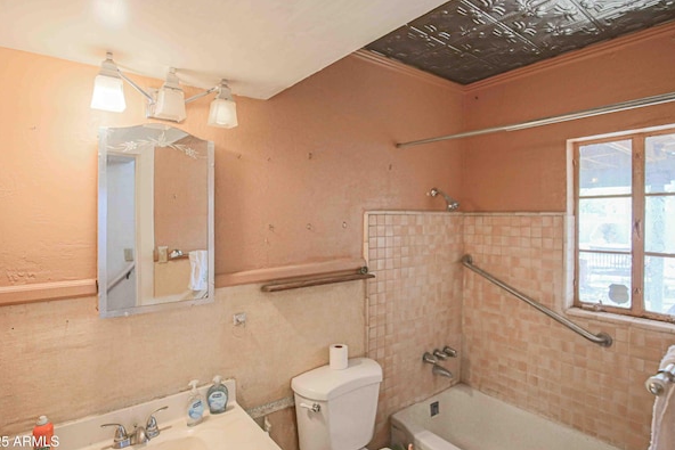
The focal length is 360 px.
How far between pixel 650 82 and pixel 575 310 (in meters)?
1.29

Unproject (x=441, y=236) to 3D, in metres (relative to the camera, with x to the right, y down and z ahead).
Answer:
(0.73, 0.08, 2.49)

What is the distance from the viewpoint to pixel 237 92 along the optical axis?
63.8 inches

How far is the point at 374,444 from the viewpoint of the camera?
2.12 metres

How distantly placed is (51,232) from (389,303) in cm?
168

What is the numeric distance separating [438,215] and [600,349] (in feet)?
3.86

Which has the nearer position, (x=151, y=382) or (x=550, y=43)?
(x=151, y=382)

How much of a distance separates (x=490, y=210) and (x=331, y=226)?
1.24 metres

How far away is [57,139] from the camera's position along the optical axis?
127 centimetres

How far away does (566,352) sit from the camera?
83.9 inches

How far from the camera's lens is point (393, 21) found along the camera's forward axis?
1049 millimetres

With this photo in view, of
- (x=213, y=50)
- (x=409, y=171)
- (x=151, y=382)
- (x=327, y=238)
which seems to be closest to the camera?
(x=213, y=50)

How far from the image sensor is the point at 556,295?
217 centimetres

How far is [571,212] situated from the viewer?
2158 mm

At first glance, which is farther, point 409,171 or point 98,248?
point 409,171

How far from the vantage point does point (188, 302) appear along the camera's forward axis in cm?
151

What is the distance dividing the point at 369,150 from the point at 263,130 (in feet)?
2.24

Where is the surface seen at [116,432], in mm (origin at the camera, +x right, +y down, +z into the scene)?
(-810, 762, 1345)

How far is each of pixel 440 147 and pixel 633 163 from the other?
1079 millimetres

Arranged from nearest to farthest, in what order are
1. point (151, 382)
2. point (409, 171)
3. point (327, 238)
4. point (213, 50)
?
point (213, 50)
point (151, 382)
point (327, 238)
point (409, 171)

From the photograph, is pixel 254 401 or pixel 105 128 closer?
pixel 105 128

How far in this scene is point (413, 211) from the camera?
233 cm

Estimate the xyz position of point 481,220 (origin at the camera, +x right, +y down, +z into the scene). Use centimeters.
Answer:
(103, -3, 255)
